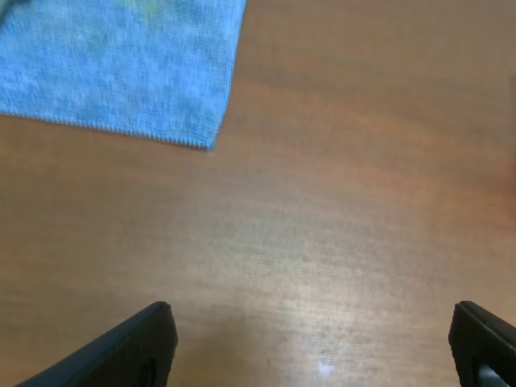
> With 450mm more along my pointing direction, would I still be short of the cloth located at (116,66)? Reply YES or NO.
NO
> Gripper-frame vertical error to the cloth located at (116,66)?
1.8in up
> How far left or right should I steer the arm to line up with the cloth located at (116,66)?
5.8in to the left
